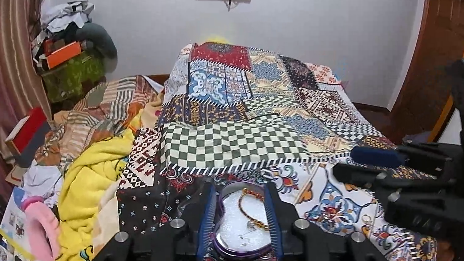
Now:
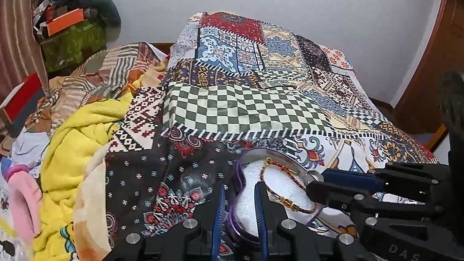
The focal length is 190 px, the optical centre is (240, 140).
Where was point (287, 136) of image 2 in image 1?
[264, 167]
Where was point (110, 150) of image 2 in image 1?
[119, 187]
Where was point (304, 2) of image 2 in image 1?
[290, 18]
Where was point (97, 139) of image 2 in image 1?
[106, 175]
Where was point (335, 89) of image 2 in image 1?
[322, 107]
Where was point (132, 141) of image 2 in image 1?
[137, 179]
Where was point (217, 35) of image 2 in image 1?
[206, 68]
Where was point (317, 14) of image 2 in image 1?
[305, 29]
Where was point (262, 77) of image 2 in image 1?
[249, 107]
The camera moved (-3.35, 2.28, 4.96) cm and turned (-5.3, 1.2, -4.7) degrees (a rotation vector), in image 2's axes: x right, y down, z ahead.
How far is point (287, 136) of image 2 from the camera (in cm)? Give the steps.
In image 1: (264, 167)
Lens distortion: small
Without the rotation = (264, 167) rotated by (5.3, -1.2, 4.7) degrees = (258, 151)
Parallax in x = 258 - 287 = -29 px
Pixels from centre = 258 - 240 = 18 px
Depth = (focal length * move right - pixels from centre * move ahead) / parallax = (190 * (-3.35) - 18 * 4.96) / (-29) = (-636.5 - 89.28) / (-29) = -725.78 / (-29) = 25.0 cm
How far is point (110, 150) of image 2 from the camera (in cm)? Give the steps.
In image 1: (119, 187)
Lens distortion: too large to triangulate
Depth ≈ 20.0 cm
